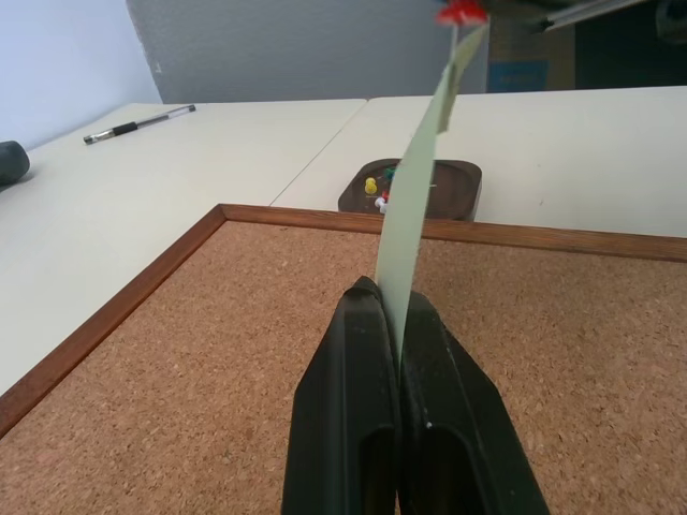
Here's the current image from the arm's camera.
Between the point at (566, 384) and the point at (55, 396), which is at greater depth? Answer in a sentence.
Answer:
In terms of distance to the camera, between the point at (566, 384) and the point at (55, 396) the larger belongs to the point at (55, 396).
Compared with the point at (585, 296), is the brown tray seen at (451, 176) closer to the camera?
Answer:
nope
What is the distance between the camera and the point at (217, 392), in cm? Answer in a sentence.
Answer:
The distance between the lens and the point at (217, 392) is 16.5 cm.
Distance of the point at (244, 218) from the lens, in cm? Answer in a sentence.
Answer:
The distance from the camera to the point at (244, 218) is 27.6 cm.
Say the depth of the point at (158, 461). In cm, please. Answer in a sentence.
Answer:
The camera sees the point at (158, 461) at a depth of 14.4 cm.
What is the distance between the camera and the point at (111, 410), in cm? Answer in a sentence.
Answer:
From where the picture was taken, the point at (111, 410) is about 16.4 cm away.
